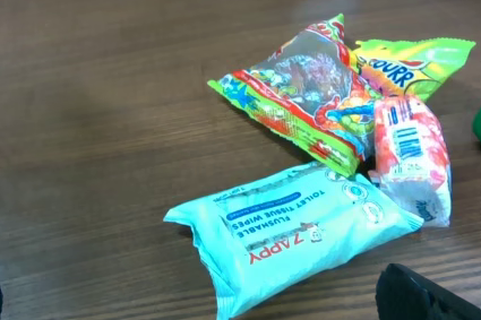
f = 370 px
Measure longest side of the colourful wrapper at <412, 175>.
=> I'd put the colourful wrapper at <412, 175> at 7.4 centimetres.
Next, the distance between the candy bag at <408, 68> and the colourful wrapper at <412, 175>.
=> My estimate is 11.7 centimetres.
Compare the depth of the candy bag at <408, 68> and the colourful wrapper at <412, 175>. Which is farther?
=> The more distant is the candy bag.
